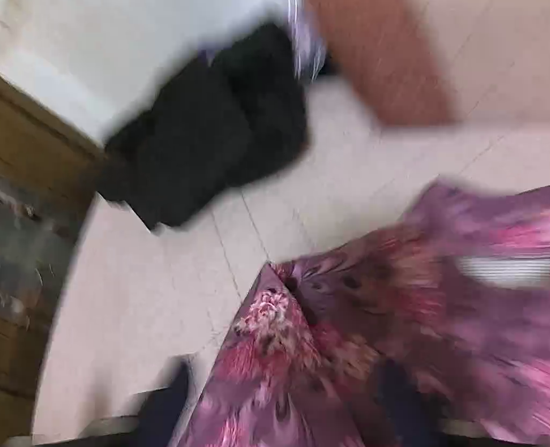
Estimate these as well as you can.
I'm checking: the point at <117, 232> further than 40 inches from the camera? no
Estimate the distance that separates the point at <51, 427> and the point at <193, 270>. approximately 15.8 inches
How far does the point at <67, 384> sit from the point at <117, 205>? approximately 12.3 inches
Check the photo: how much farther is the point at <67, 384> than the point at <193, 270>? approximately 2.6 inches
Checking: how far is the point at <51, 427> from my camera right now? approximately 14.5 inches
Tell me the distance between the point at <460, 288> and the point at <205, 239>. approximately 9.8 inches
